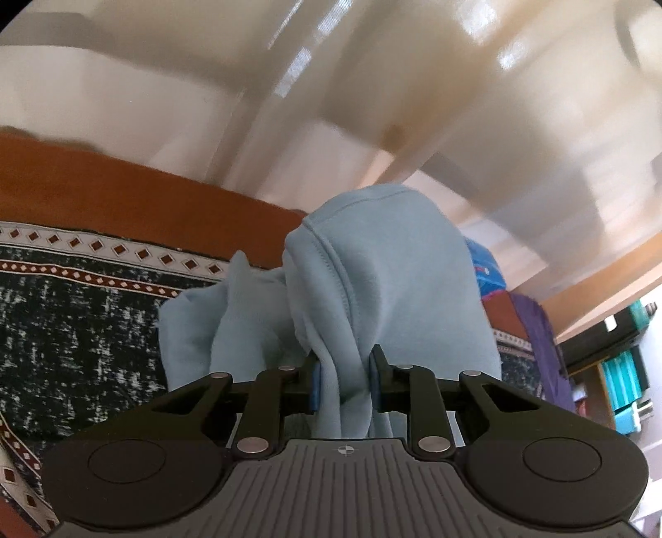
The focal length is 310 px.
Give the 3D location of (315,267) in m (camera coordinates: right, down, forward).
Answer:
(-0.011, -0.005, 0.136)

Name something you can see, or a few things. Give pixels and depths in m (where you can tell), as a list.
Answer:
- light blue fleece garment [372,282]: 0.141 m
- purple cloth [546,344]
- patterned bedspread [75,315]: 0.184 m

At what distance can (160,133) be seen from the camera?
0.273 meters

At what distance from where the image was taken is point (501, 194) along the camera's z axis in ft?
1.579

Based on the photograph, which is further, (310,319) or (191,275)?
(191,275)

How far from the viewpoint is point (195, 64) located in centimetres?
23.1

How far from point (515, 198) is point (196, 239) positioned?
52.1 cm

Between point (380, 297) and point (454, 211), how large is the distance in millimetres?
422

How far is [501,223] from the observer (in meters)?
0.545

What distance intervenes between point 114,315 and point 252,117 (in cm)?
24.5

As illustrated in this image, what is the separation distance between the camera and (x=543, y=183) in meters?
0.462

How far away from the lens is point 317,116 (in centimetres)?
32.0

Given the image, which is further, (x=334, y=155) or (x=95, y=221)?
(x=334, y=155)

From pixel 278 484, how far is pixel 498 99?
17.75 inches

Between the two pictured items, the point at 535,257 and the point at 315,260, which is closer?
the point at 315,260

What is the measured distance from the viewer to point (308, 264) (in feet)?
0.445

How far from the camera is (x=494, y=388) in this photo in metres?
0.083

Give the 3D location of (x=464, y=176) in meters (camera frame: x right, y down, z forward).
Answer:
(0.194, -0.162, 0.439)
